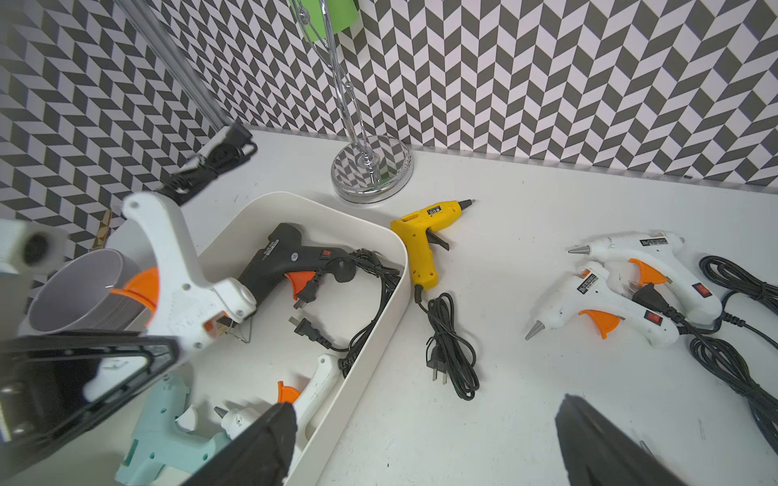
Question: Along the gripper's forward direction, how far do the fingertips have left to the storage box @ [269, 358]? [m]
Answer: 0.179

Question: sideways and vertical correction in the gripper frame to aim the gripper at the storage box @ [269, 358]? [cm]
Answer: 16.9 to the left, then 16.9 down

